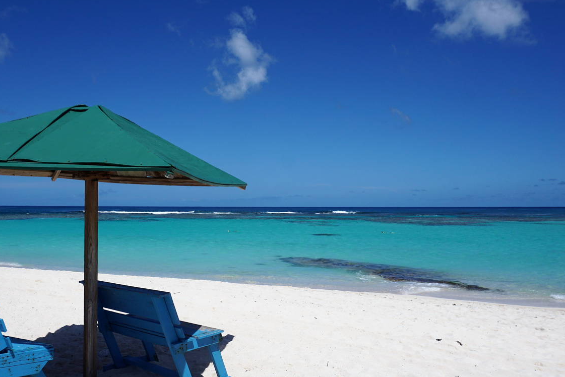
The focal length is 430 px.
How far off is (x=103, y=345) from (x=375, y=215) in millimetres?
59358

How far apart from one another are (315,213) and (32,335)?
69.0 metres

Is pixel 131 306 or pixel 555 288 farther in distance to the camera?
pixel 555 288

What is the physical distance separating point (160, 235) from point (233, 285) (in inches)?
671

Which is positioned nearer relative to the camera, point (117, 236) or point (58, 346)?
point (58, 346)

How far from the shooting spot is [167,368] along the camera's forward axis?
4.03 metres

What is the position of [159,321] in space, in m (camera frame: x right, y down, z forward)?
(-1.02, 1.09, 3.44)

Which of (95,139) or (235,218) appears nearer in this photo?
(95,139)

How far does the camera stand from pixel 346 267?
13.2 metres

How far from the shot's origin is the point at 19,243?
18.4 m

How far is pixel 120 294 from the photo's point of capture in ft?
12.2

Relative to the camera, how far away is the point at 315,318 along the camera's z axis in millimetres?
6270

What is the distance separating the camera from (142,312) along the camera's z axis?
3576 millimetres

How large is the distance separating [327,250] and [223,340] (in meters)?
12.7

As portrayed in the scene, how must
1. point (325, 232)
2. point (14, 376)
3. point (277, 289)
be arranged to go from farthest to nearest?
point (325, 232)
point (277, 289)
point (14, 376)

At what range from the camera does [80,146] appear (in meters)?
2.94

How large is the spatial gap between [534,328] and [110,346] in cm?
581

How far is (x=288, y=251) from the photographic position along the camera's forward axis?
17.2 m

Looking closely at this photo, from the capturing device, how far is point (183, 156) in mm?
3539

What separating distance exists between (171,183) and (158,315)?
55.1 inches

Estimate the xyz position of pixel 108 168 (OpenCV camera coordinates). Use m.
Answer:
(-1.06, -0.12, 2.57)

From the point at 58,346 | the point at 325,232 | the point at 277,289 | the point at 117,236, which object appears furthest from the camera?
the point at 325,232

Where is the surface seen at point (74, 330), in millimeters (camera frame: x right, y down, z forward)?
(-2681, 1832, 5342)
